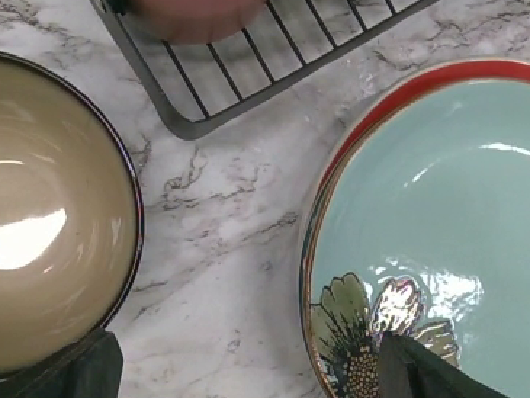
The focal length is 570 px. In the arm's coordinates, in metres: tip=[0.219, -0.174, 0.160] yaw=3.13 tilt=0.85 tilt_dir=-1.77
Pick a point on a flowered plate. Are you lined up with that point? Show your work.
Flowered plate: pixel (487, 224)
Spot straight below the gripper: (200, 299)
Gap right in the picture ≈ 0.144 m
Gap up in the picture ≈ 0.039 m
Picture right, in the arm's axes = (cos(yaw), sin(yaw)) = (cos(3.13), sin(3.13)) = (-1.000, 0.012)
Picture up, in the arm's axes = (-sin(yaw), cos(yaw)) = (-0.012, -1.000)
Move = gap right · picture right + gap up · picture up = 0.144 · (-1.000, 0.012) + 0.039 · (-0.012, -1.000) = (-0.144, -0.037) m
New position = tip + move = (0.219, -0.174) + (-0.144, -0.037) = (0.075, -0.211) m
Distance to move = √((-0.144)² + (-0.037)²) = 0.149 m
Lined up (within 0.02 m)? 0.149 ≥ 0.02, so no
